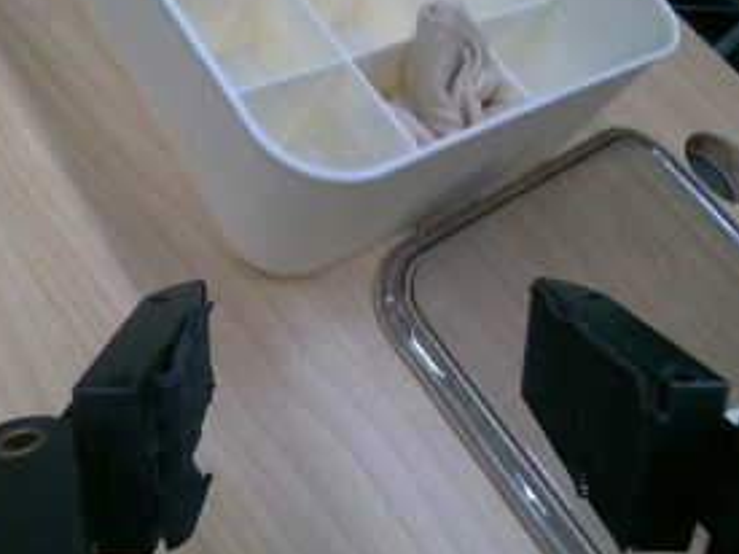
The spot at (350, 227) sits 199 mm from the camera.
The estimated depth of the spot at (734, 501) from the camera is 67 mm.
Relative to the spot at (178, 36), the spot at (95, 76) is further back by 68 mm.
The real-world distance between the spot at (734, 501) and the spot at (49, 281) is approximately 198 mm.
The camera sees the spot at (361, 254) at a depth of 240 mm.
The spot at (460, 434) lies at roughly 221 mm from the camera.
